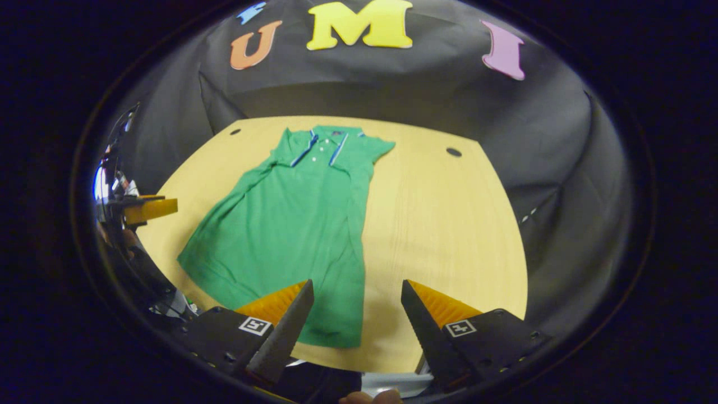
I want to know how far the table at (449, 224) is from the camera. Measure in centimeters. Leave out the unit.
30.8
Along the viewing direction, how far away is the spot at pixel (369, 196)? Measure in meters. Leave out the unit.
0.351
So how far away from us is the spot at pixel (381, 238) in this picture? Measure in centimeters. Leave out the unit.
29.1
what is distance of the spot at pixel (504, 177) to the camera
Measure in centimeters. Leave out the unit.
52.4
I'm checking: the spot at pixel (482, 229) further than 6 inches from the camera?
yes
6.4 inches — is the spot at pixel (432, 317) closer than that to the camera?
yes
